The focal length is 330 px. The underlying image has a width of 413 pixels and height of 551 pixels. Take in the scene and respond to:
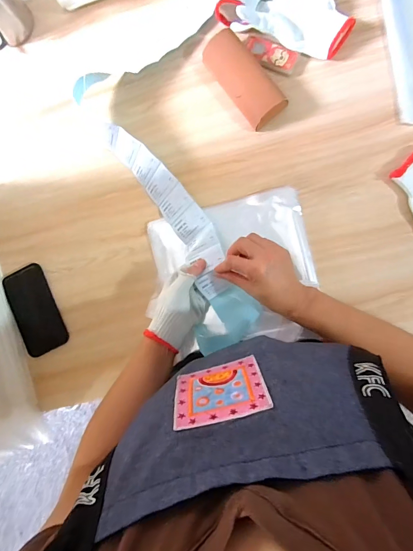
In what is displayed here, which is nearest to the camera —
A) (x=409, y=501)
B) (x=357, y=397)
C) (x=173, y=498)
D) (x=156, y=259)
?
(x=409, y=501)

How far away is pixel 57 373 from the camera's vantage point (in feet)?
1.848

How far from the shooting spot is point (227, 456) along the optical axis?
0.765 feet

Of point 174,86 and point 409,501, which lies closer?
point 409,501

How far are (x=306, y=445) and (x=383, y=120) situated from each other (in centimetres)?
50.1

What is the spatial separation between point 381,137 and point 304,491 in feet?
1.675

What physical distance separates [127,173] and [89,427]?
402 millimetres

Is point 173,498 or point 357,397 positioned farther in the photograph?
point 357,397

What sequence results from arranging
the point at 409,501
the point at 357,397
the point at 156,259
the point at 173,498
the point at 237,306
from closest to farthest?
1. the point at 409,501
2. the point at 173,498
3. the point at 357,397
4. the point at 237,306
5. the point at 156,259

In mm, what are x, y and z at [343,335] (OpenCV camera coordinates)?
(166, 74, 398)

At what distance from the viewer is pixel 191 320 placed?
487mm

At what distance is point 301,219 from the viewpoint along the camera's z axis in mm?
516

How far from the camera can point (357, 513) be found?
0.181 metres

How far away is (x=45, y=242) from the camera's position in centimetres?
59.6

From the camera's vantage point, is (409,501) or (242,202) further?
(242,202)

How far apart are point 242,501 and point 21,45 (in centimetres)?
79.8

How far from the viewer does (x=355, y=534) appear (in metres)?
0.172

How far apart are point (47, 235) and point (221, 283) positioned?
1.122 ft

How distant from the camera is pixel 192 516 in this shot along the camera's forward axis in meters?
0.202

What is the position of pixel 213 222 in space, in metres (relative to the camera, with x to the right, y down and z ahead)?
(0.012, -0.084, 0.513)

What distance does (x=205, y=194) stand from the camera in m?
0.534

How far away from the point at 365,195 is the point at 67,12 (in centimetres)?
61.1

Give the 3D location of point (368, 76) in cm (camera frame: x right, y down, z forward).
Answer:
(25.7, -31.4, 51.7)
